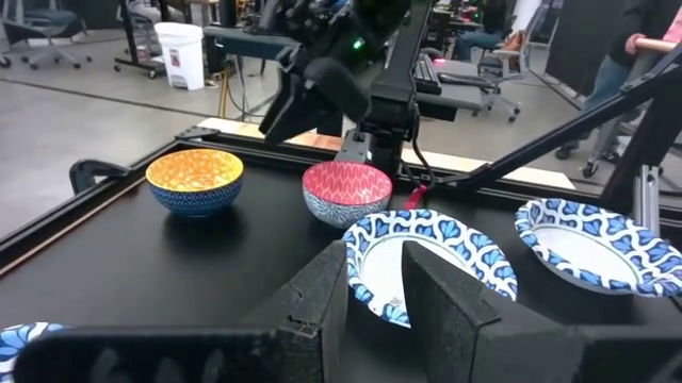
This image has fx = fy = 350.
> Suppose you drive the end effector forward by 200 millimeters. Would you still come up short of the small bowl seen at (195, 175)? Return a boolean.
true
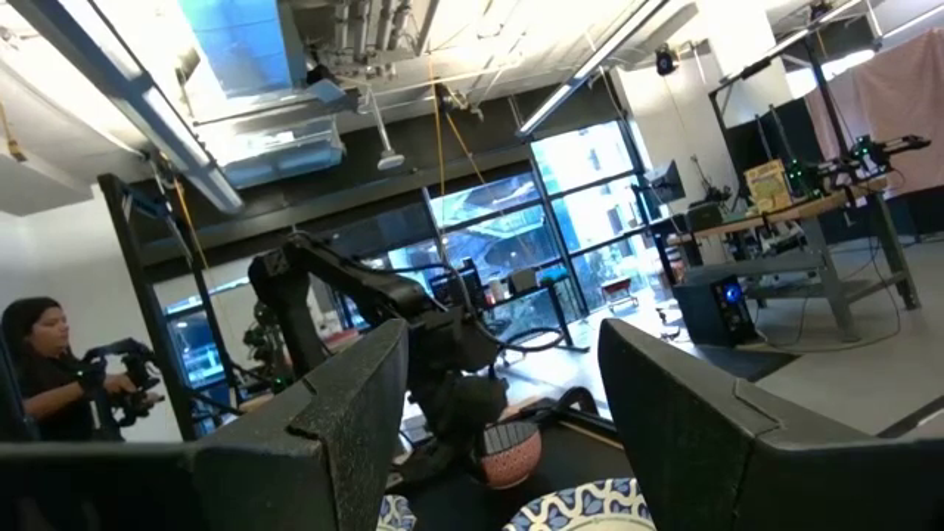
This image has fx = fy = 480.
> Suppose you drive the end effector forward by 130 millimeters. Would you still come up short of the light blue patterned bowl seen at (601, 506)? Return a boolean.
true
